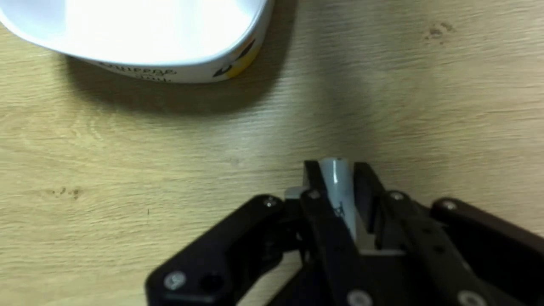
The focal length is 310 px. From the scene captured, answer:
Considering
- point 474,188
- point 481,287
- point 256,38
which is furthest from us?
point 474,188

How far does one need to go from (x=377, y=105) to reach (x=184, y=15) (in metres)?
0.163

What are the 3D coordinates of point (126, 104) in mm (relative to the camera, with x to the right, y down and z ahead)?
(-116, -39, 246)

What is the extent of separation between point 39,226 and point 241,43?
0.214 meters

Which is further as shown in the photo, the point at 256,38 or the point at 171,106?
the point at 171,106

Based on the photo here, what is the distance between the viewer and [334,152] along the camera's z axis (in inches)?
9.33

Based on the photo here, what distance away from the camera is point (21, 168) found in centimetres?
24.7

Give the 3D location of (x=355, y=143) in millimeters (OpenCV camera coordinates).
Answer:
(62, -8, 236)

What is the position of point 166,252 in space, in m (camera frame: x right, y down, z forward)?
(-0.082, 0.076, 0.239)

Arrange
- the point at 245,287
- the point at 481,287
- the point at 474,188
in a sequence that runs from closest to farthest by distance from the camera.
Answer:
the point at 481,287 → the point at 245,287 → the point at 474,188

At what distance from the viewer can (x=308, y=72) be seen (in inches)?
9.47

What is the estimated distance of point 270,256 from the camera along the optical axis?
0.122 meters

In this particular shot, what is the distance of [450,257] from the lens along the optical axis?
85 mm

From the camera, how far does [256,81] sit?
0.242 metres

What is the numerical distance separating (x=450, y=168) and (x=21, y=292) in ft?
1.121

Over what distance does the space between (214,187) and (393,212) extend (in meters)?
0.154

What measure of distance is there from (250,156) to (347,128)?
7.8 cm

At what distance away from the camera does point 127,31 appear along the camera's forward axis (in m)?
0.243

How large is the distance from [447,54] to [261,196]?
200 mm

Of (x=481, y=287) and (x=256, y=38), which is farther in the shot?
(x=256, y=38)

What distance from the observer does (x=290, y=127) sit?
0.239 meters

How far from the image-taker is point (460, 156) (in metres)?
0.232
